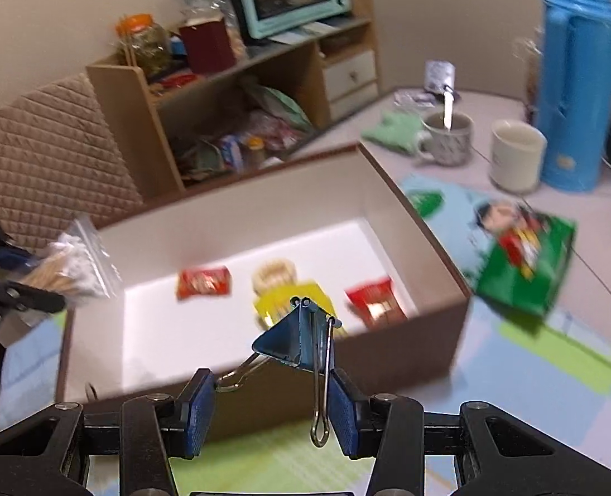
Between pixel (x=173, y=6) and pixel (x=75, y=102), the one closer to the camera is pixel (x=75, y=102).
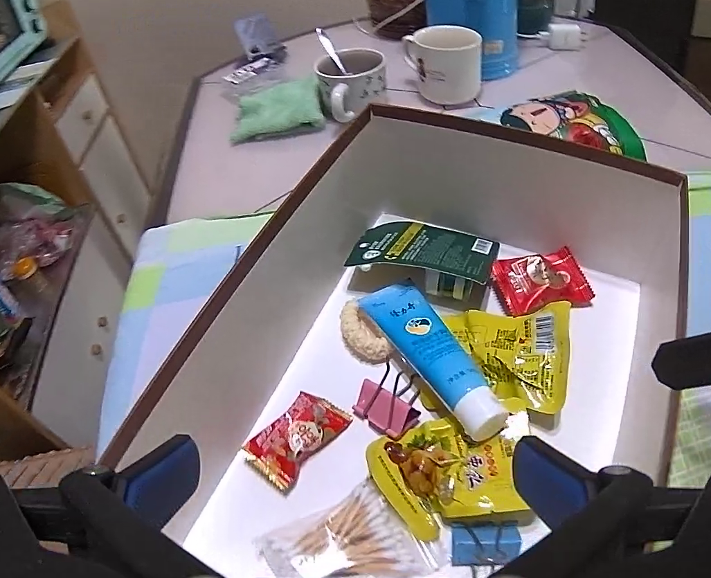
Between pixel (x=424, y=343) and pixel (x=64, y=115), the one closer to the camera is pixel (x=424, y=343).
